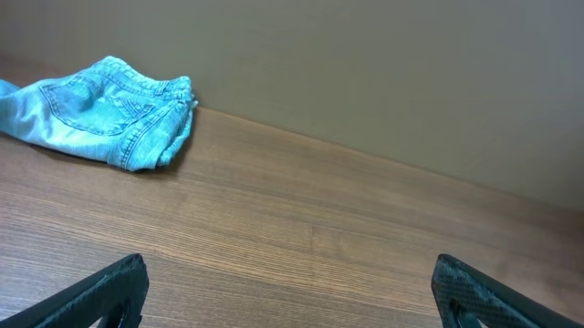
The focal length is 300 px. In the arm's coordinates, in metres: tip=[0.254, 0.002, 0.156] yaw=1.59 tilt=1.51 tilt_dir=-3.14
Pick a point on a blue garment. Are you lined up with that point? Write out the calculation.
Blue garment: pixel (108, 115)
Where the gripper would land if it went straight down: below the image
Offset right in the image ≈ -0.232 m
Offset up in the image ≈ 0.332 m
Image right, in the arm's axes = (cos(yaw), sin(yaw)) = (cos(1.59), sin(1.59)) = (-0.019, 1.000)
Image up, in the arm's axes = (-sin(yaw), cos(yaw)) = (-1.000, -0.019)
Move = offset right * image right + offset up * image up = -0.232 * (-0.019, 1.000) + 0.332 * (-1.000, -0.019) = (-0.328, -0.238) m
New position = tip + move = (0.254, 0.002) + (-0.328, -0.238) = (-0.074, -0.236) m
Distance to move = sqrt((-0.328)^2 + (-0.238)^2) = 0.405 m
Lined up (within 0.02 m)? 0.405 >= 0.02, so no
